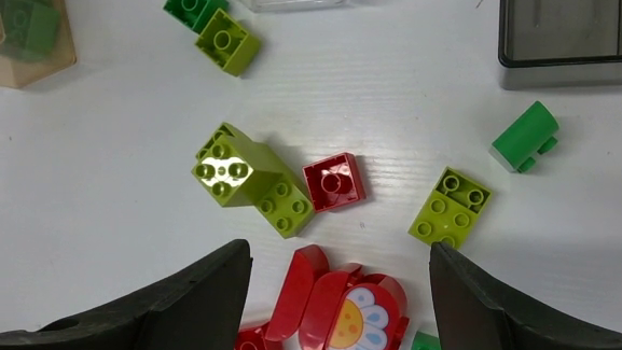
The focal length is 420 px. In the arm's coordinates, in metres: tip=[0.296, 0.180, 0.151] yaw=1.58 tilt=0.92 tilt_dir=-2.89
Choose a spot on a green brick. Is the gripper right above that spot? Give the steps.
Green brick: pixel (226, 43)
Spot straight below the gripper: (409, 228)
Gap right in the picture ≈ -0.128 m
Gap up in the picture ≈ 0.130 m
Picture right, in the arm's axes = (cos(yaw), sin(yaw)) = (cos(1.58), sin(1.58)) = (-0.009, 1.000)
Picture up, in the arm's axes = (-sin(yaw), cos(yaw)) = (-1.000, -0.009)
Move = gap right × picture right + gap up × picture up = -0.128 × (-0.009, 1.000) + 0.130 × (-1.000, -0.009) = (-0.129, -0.129) m
New position = tip + move = (0.296, 0.180) + (-0.129, -0.129) = (0.167, 0.051) m
Distance to move = √((-0.129)² + (-0.129)²) = 0.182 m
Lined up (within 0.02 m)? 0.182 ≥ 0.02, so no
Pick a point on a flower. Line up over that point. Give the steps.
Flower: pixel (358, 337)
Spot straight below the gripper: (409, 228)
Gap right in the picture ≈ -0.026 m
Gap up in the picture ≈ -0.066 m
Picture right, in the arm's axes = (cos(yaw), sin(yaw)) = (cos(1.58), sin(1.58)) = (-0.009, 1.000)
Picture up, in the arm's axes = (-sin(yaw), cos(yaw)) = (-1.000, -0.009)
Move = gap right × picture right + gap up × picture up = -0.026 × (-0.009, 1.000) + (-0.066) × (-1.000, -0.009) = (0.066, -0.025) m
New position = tip + move = (0.296, 0.180) + (0.066, -0.025) = (0.362, 0.155) m
Distance to move = √(0.066² + (-0.025)²) = 0.071 m
Lined up before moving (within 0.02 m)? 0.071 ≥ 0.02, so no
